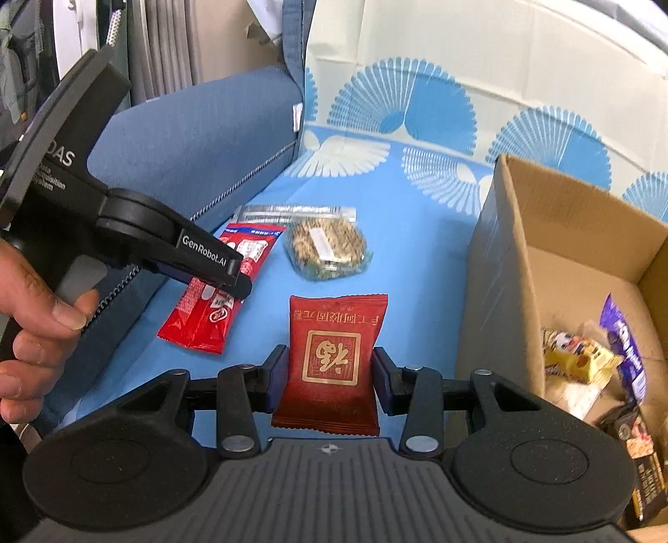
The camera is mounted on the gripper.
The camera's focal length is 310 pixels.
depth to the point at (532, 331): 4.6 inches
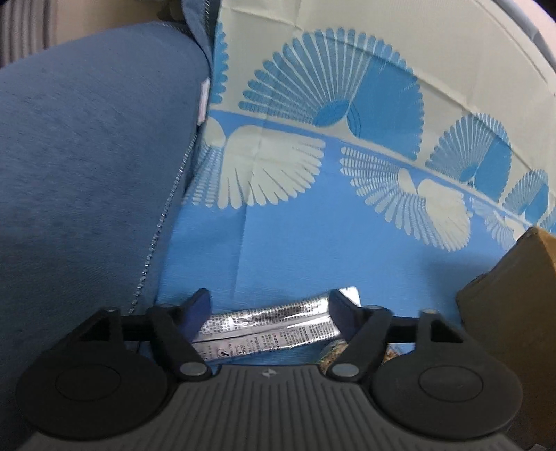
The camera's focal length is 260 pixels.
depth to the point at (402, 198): 13.5 inches
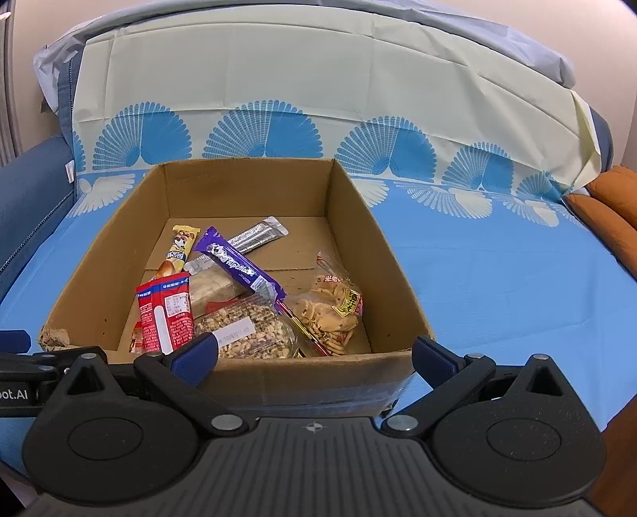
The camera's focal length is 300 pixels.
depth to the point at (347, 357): 6.7 inches
